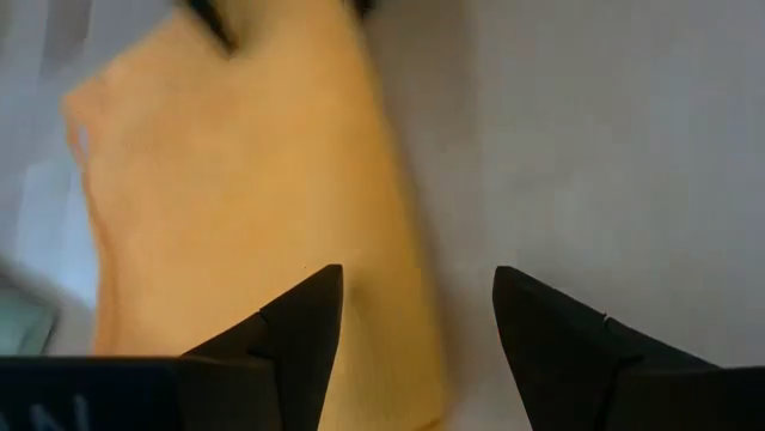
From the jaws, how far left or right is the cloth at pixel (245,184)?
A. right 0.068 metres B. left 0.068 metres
B
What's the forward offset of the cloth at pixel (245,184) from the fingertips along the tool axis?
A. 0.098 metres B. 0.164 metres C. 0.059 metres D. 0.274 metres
C
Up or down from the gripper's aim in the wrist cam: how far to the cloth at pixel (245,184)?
Up 0.014 metres.
